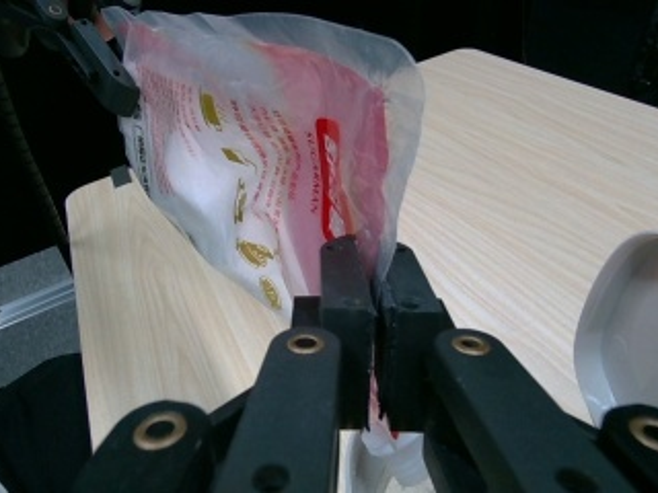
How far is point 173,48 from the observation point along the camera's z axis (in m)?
0.176

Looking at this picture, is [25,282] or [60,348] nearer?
[60,348]

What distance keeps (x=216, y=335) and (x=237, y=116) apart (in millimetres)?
205

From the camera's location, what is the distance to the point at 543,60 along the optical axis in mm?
1417

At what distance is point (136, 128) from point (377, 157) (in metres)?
0.163

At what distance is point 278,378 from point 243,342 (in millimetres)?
268

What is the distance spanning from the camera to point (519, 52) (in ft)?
4.699

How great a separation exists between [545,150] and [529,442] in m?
0.449

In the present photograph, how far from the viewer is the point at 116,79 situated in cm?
19.5

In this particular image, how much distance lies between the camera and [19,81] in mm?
985

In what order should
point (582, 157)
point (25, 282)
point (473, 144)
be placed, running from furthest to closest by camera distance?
1. point (25, 282)
2. point (473, 144)
3. point (582, 157)

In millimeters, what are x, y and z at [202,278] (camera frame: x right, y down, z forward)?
(-106, 27, 375)

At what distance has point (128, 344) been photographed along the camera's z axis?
334 mm

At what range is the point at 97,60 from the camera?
19.5 centimetres

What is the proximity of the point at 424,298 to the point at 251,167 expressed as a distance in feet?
0.357

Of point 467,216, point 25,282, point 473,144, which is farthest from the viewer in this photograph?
point 25,282

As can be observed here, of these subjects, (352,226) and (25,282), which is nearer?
(352,226)

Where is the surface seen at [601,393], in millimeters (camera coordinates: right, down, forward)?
(88, 48, 145)

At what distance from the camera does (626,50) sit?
130.2 cm

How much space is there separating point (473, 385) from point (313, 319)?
0.035 m

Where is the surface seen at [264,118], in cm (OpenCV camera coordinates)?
(-2.2, -4.4, 15.1)

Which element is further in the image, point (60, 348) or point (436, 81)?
point (60, 348)

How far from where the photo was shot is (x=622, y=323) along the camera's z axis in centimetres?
13.7
